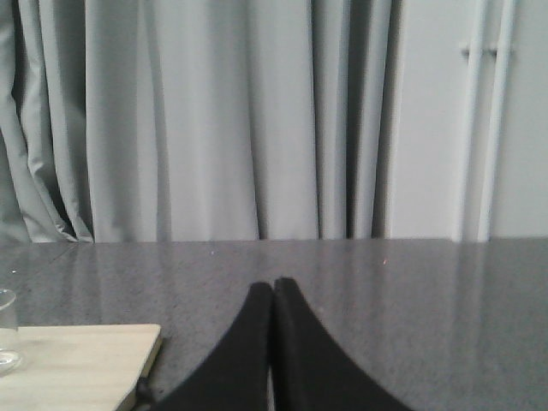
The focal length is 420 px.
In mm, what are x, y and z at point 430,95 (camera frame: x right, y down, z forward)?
(266, -175, 733)

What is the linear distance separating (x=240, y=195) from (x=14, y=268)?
0.362m

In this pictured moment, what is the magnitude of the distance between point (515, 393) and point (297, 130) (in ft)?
1.637

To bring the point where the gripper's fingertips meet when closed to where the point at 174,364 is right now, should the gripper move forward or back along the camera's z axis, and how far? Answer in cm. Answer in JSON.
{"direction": "forward", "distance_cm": 27.9}

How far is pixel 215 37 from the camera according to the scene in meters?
0.682

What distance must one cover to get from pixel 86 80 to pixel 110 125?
0.084 meters

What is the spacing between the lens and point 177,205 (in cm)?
77.1

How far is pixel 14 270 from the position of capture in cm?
62.3

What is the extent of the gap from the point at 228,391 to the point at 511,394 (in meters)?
0.375

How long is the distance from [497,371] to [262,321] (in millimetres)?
381

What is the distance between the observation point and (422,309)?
19.85 inches

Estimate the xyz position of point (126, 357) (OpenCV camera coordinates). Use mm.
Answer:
(-134, 143, 375)

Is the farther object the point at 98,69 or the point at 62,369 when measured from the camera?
the point at 98,69

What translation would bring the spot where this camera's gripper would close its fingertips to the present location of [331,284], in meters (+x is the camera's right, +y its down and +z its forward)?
(0.074, 0.089, 0.456)

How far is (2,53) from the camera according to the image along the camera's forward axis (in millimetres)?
663

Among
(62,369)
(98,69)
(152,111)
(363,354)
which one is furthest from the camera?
(152,111)

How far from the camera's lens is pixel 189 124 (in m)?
0.735

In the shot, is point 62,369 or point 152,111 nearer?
point 62,369

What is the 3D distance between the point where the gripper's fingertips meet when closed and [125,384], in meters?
0.281

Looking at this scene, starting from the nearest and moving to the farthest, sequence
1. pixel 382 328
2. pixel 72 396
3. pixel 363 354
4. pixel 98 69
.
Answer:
pixel 72 396 < pixel 363 354 < pixel 382 328 < pixel 98 69

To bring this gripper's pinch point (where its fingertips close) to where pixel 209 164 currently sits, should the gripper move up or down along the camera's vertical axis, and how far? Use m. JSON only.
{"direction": "up", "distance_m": 0.086}

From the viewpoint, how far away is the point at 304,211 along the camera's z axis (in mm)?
759

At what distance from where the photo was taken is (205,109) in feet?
2.313

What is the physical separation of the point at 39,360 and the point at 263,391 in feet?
1.267

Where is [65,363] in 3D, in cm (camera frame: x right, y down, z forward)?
(-18.3, 14.5, 36.7)

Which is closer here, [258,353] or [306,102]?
[258,353]

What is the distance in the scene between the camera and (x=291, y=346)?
0.081 metres
